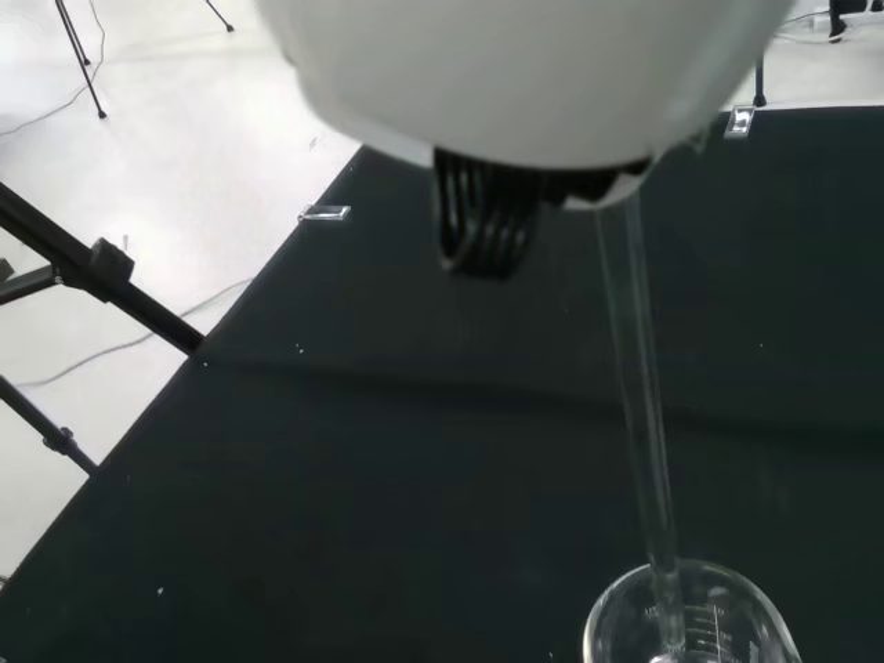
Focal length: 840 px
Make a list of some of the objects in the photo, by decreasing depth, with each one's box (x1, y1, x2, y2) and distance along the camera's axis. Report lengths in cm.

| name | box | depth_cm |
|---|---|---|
| black tripod | [0, 184, 203, 474] | 59.7 |
| glass beaker | [583, 559, 801, 663] | 31.2 |

